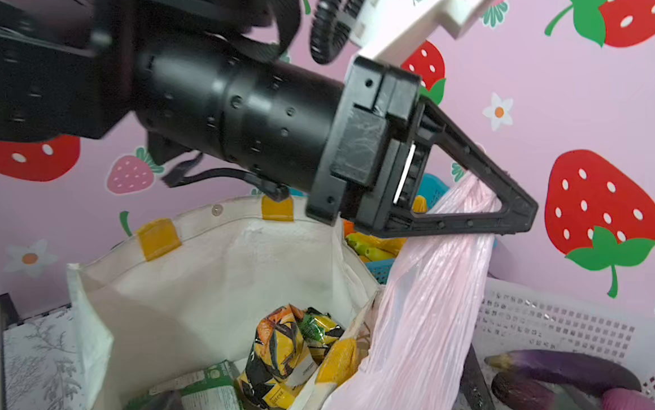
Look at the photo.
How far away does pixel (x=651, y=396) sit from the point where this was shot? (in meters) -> 0.478
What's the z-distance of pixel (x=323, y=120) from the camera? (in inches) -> 6.8
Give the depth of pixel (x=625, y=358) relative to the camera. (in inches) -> 20.3
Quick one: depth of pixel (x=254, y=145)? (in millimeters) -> 182
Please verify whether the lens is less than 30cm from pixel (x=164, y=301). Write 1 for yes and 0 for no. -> 0
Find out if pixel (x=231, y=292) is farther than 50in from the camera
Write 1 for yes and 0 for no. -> 0
